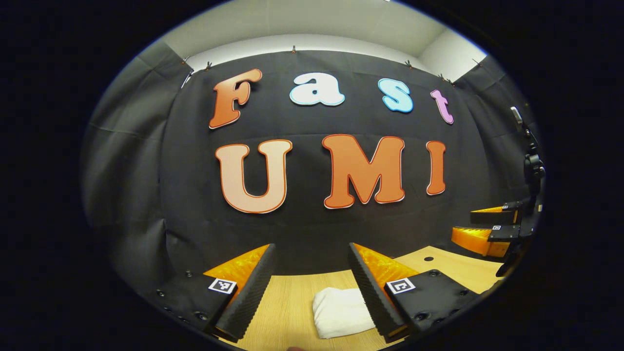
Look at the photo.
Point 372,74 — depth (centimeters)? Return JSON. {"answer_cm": 38.3}
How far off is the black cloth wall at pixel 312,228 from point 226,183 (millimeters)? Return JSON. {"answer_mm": 280}
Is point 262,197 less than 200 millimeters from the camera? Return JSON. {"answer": false}
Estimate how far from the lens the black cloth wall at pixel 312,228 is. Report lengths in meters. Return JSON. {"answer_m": 0.402}
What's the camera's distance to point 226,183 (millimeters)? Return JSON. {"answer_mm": 394}
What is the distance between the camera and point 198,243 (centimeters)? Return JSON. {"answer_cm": 38.0}
